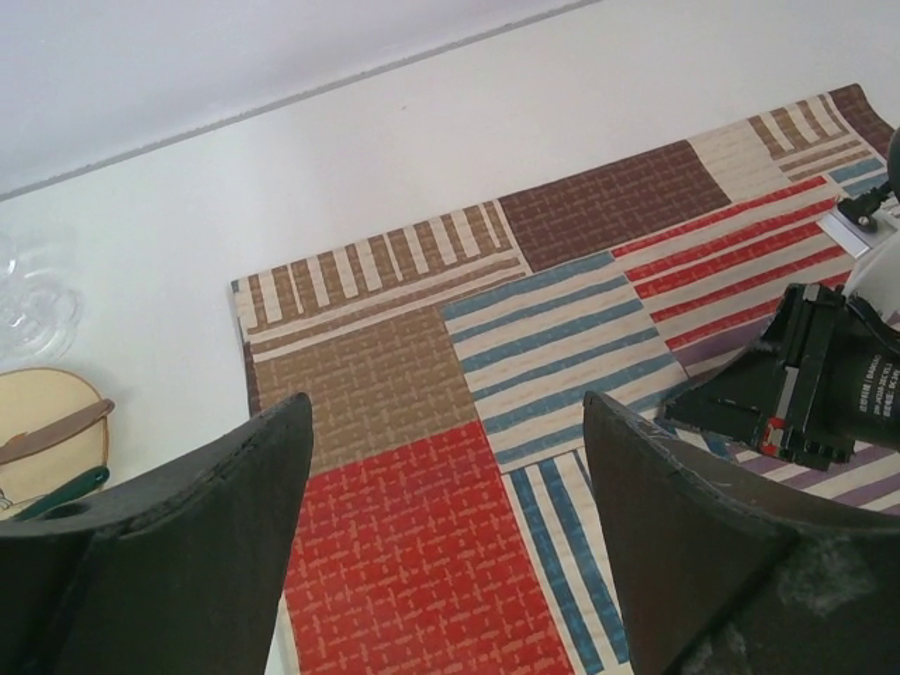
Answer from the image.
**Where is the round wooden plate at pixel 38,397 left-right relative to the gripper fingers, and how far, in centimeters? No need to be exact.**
Something like 33 centimeters to the left.

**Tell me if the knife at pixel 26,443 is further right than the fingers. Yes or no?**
No

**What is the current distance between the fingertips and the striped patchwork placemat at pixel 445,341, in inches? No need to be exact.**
The gap is 11 inches.

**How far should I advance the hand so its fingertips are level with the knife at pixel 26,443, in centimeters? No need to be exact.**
The knife at pixel 26,443 is 12 centimeters ahead.

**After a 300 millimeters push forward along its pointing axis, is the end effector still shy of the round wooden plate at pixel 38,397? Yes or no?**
No

